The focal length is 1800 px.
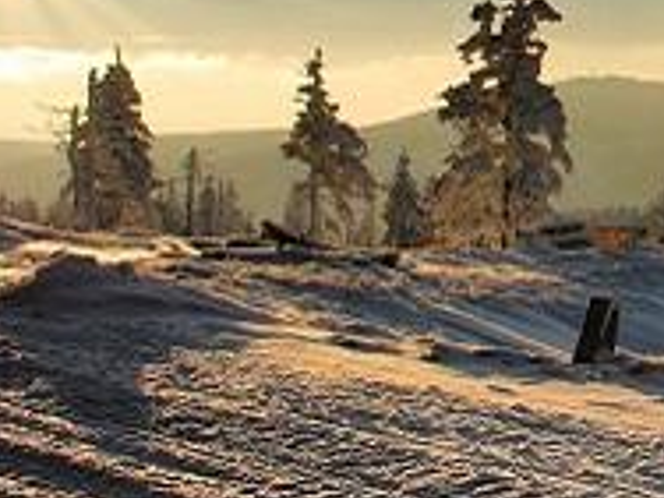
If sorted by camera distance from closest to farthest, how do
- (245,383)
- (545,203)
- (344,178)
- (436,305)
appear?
(245,383), (436,305), (545,203), (344,178)

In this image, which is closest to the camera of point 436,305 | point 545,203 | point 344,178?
point 436,305

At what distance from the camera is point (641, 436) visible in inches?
571

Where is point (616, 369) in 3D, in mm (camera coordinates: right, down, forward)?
(3182, 1366, 20124)

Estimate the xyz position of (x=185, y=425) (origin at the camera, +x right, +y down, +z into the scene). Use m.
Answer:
(-1.14, 1.41, 14.84)

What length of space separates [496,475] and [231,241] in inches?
952

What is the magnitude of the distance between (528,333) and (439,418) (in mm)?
12695

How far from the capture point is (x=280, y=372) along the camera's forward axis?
17.4 metres

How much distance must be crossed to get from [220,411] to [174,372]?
2.09m

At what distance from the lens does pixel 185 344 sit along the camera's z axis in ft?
63.6

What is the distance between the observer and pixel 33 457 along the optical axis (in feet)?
44.8

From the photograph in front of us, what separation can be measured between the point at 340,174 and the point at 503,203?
18172mm

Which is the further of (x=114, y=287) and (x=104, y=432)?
(x=114, y=287)

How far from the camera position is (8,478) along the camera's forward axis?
42.6 feet

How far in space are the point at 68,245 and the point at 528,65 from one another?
58.8 ft

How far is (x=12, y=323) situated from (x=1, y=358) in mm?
2390

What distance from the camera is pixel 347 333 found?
74.2ft

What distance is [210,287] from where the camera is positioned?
82.5 feet

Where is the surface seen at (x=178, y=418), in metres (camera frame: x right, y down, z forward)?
(-1.22, 1.37, 15.13)

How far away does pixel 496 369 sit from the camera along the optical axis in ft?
65.0

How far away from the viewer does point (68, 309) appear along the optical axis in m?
21.6

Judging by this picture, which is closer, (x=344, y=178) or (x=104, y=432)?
(x=104, y=432)

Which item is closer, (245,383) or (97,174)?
(245,383)
